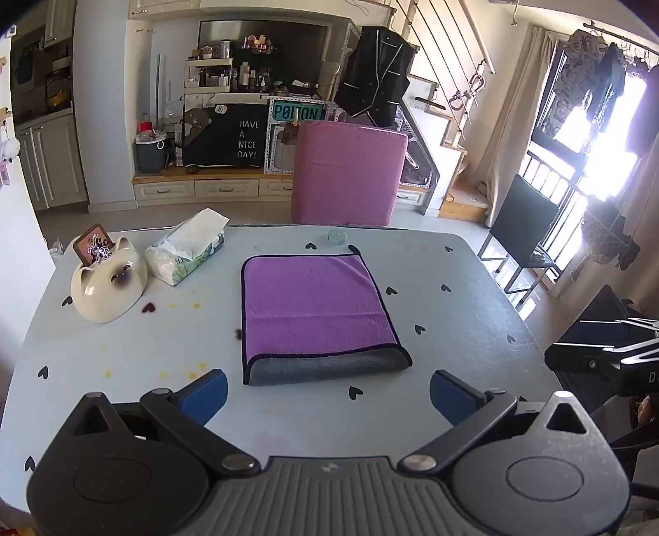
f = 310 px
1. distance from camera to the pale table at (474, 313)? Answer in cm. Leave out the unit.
69
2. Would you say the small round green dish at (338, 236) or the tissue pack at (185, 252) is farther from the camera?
small round green dish
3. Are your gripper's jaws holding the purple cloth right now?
No, they're empty.
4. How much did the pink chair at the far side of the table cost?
I can't tell what the chair cost from this photo.
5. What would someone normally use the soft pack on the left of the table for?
It holds tissues for wiping things such as hands, noses or small spills.
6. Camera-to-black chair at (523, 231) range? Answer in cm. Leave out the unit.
157
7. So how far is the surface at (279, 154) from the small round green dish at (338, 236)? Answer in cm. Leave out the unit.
153
